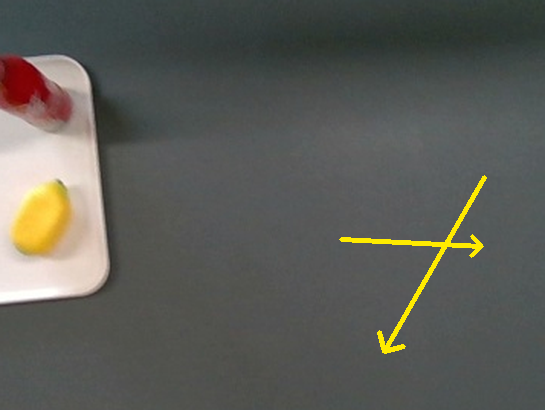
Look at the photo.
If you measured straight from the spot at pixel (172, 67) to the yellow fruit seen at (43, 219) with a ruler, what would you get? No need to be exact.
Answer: 9 inches
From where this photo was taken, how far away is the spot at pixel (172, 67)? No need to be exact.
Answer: 27 inches
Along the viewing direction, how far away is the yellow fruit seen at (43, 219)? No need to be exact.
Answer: 25 inches
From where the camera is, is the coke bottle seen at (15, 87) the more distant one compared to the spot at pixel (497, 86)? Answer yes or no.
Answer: no
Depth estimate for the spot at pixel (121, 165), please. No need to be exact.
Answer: 26 inches
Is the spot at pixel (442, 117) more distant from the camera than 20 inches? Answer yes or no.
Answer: yes
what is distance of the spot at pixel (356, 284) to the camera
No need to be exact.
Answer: 26 inches
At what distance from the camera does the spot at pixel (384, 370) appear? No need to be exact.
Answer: 26 inches
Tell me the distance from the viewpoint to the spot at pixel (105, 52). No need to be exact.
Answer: 26 inches
